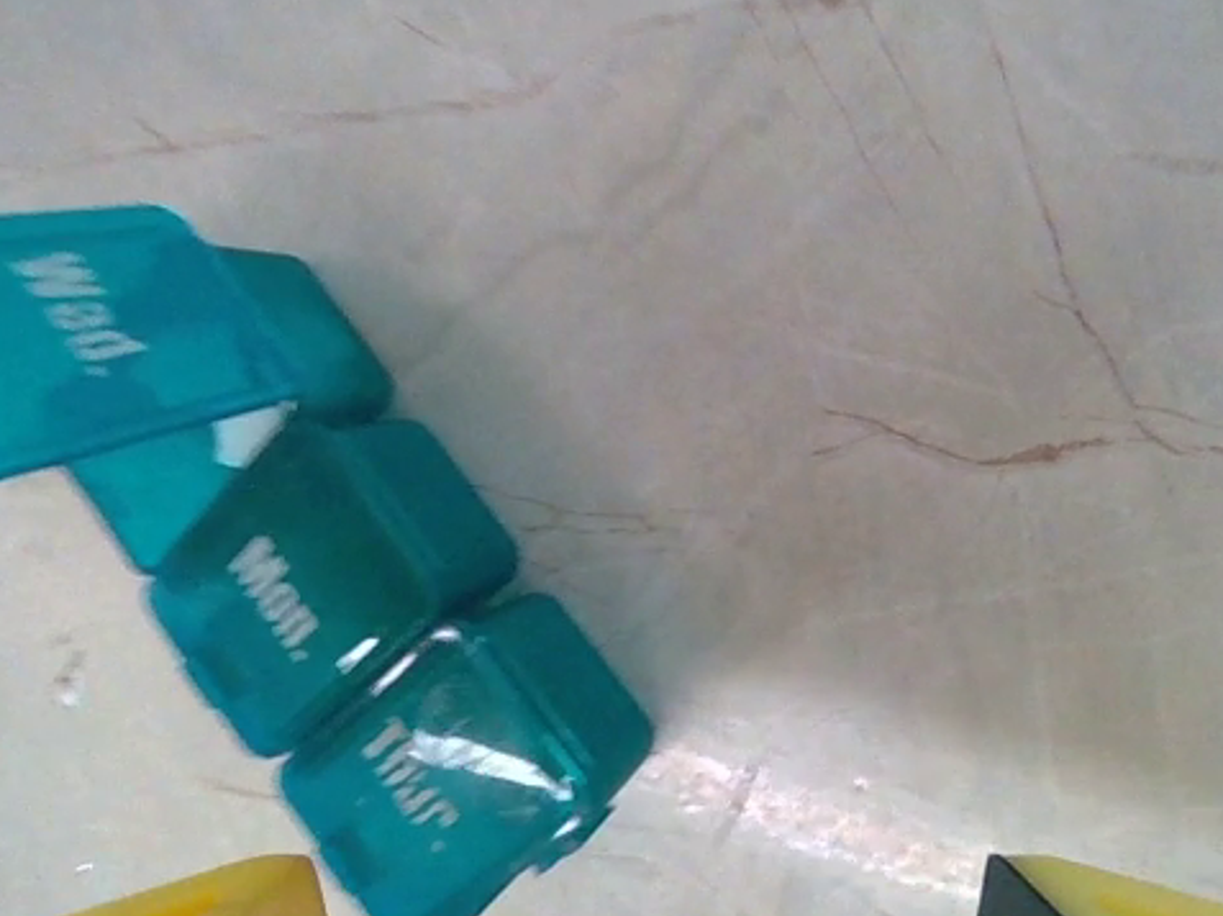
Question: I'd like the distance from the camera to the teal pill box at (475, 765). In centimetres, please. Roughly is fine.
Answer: 12 cm.

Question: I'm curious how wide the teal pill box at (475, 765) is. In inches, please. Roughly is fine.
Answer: Somewhere near 1 in.

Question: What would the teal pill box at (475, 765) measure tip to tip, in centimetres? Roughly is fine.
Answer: Best guess, 4 cm.

